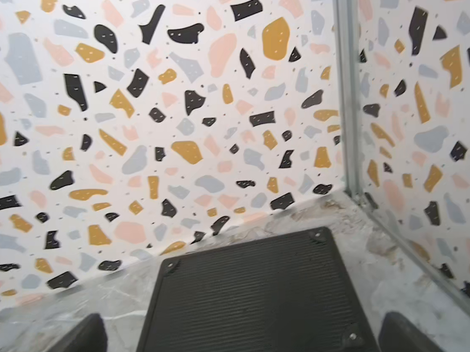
the black latched case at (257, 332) lateral side vs the fingertips	Right.
the black latched case forward offset from fingertips along the approach axis	164 millimetres.
Aim at the black latched case image vertical direction	Down.
